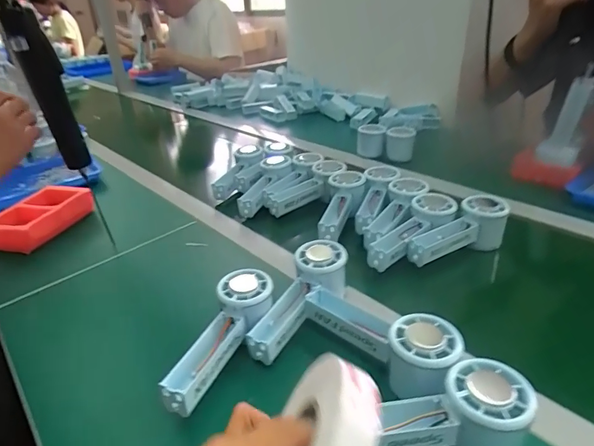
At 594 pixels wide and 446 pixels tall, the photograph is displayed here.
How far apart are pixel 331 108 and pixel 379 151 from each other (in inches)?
11.72

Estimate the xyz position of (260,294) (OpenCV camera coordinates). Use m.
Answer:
(-0.037, 0.071, 0.409)

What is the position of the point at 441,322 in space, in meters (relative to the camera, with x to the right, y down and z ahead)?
(0.125, 0.085, 0.364)

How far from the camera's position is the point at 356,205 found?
0.631 m

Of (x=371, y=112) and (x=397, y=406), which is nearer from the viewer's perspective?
(x=397, y=406)

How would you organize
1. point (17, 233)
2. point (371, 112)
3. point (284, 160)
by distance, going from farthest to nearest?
point (371, 112), point (284, 160), point (17, 233)

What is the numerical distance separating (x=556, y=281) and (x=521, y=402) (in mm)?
671

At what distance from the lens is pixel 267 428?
220 millimetres

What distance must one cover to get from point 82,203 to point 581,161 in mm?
830

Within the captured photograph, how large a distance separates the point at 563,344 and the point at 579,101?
0.504 m

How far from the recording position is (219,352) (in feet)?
1.231

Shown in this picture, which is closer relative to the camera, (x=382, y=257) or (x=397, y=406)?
(x=397, y=406)

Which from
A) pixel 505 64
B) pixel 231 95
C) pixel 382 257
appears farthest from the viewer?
pixel 231 95

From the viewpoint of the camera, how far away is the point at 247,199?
647mm

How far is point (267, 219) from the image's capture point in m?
0.697

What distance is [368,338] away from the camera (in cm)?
38.6

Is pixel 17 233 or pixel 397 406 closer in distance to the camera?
pixel 397 406

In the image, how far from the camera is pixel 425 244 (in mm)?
514

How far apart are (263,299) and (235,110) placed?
3.294 ft

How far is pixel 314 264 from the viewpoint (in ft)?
1.467

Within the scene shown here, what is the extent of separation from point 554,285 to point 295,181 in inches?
22.95

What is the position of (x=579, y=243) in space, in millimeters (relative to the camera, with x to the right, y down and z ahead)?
(544, 39, 820)

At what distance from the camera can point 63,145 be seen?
20.04 inches
